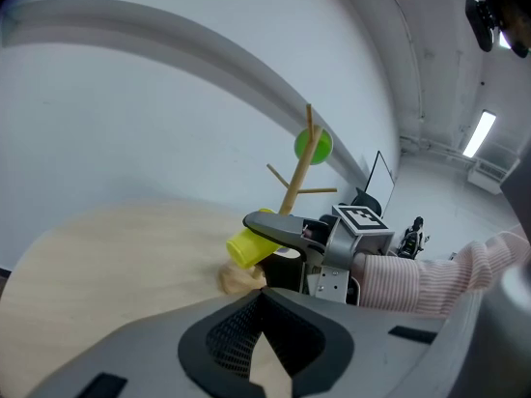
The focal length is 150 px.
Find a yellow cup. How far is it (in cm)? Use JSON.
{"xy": [246, 247], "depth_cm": 17.8}
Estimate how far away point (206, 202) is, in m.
0.758
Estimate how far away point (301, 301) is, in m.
0.082
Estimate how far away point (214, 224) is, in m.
0.526
